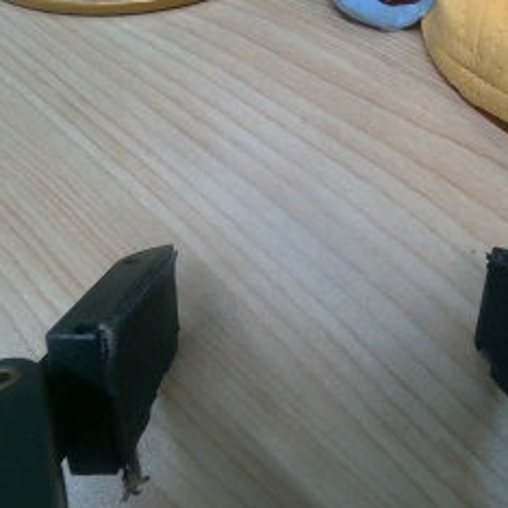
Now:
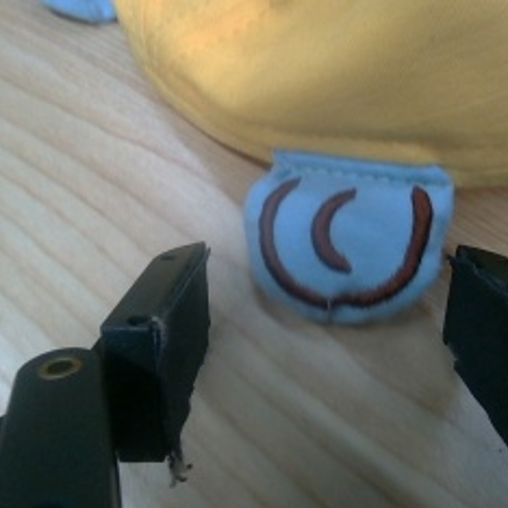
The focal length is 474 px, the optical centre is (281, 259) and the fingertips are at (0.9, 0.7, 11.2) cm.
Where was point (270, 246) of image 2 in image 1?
out of view
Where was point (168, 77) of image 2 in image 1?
[501, 77]
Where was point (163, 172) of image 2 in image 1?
[479, 166]
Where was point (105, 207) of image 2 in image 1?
[430, 192]
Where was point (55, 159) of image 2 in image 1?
[372, 145]
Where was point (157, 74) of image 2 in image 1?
[480, 75]
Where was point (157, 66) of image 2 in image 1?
[488, 66]
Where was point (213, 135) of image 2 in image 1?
out of view
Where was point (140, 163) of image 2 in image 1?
[453, 156]
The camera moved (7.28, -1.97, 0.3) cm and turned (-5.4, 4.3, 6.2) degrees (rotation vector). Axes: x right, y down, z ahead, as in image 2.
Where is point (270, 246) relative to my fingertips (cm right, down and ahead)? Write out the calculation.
Same point in image 1: out of view, so can't triangulate
Depth by eye ≈ 10.3 cm
Right of the camera = (x − centre x) × depth ÷ focal length = (270 − 281) × 10.3 ÷ 474 = -0.2 cm
Down from the camera = (y − centre y) × depth ÷ focal length = (246 − 259) × 10.3 ÷ 474 = -0.3 cm
From the fingertips = (right, down, depth) − fingertips = (-0.2, -0.3, 10.3) − (0.9, 0.7, 11.2) = (-1.1, -1.0, -0.9) cm
Would the fingertips close on that exact spot? maybe
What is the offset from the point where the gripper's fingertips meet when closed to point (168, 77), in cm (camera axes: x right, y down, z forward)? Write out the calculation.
Same point in image 1: (501, 77)
Lens distortion: small
Without the rotation = (501, 77) rotated by (5.4, -4.3, -6.2) degrees = (444, 9)
Disparity in x = 444 − 168 = 276 px
Pixels from centre = 444 − 281 = 163 px
Depth = (focal length × move right − pixels from centre × move ahead) ÷ disparity = (474 × 7.28 − 163 × 0.3) ÷ 276 = (3450.72 − 48.9) ÷ 276 = 3401.82 ÷ 276 = 12.3 cm
Right of the camera = (x − centre x) × depth ÷ focal length = (168 − 281) × 12.3 ÷ 474 = -2.9 cm
Down from the camera = (y − centre y) × depth ÷ focal length = (77 − 259) × 12.3 ÷ 474 = -4.7 cm
From the fingertips = (right, down, depth) − fingertips = (-2.9, -4.7, 12.3) − (0.9, 0.7, 11.2) = (-3.8, -5.4, 1.1) cm
Would the fingertips close on that exact spot? no
